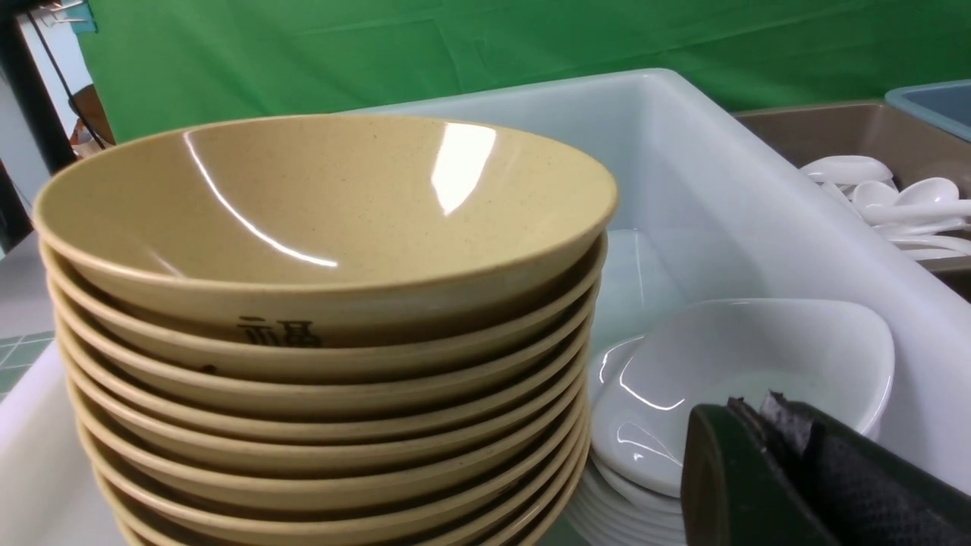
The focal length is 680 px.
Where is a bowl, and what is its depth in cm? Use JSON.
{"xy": [419, 228], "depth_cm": 34.6}
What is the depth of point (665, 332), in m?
0.344
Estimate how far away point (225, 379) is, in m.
0.196
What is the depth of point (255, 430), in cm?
20.2
